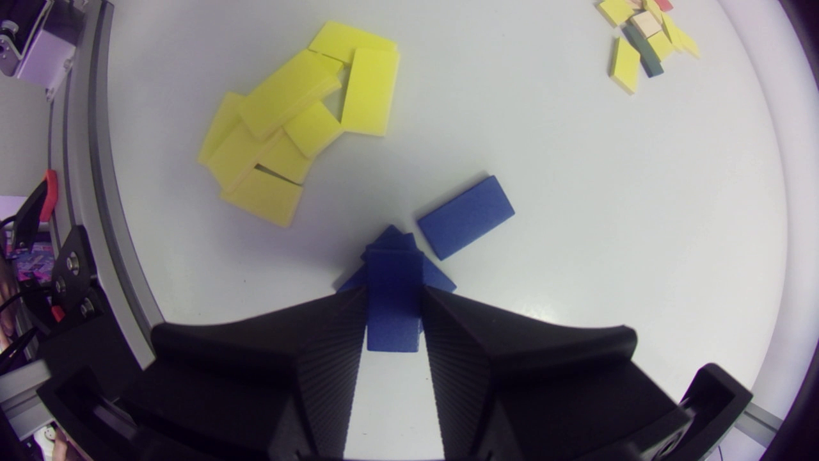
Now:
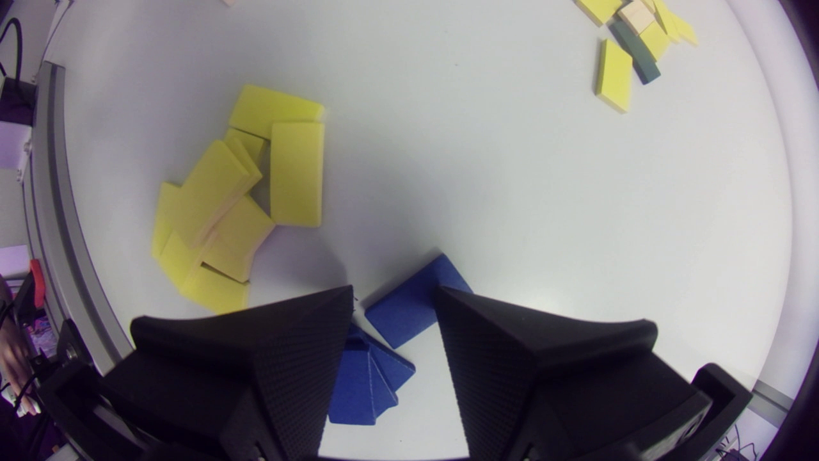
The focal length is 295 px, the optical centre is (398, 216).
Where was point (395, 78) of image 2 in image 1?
[455, 36]
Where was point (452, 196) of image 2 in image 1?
[497, 129]
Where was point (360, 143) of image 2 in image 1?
[425, 77]
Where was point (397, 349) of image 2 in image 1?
[443, 262]
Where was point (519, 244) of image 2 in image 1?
[549, 178]
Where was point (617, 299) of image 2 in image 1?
[630, 251]
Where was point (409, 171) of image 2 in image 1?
[464, 105]
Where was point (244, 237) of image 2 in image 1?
[313, 136]
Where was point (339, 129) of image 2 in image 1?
[408, 65]
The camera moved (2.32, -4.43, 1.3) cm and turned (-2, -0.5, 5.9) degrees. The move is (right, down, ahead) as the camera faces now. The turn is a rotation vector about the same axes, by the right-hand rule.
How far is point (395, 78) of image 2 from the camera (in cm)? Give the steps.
Same point in image 1: (455, 36)
Lens distortion: too large to triangulate
Estimated depth ≈ 11.8 cm
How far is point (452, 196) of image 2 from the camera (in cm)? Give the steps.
Same point in image 1: (497, 129)
Lens distortion: too large to triangulate
Estimated depth ≈ 12.0 cm
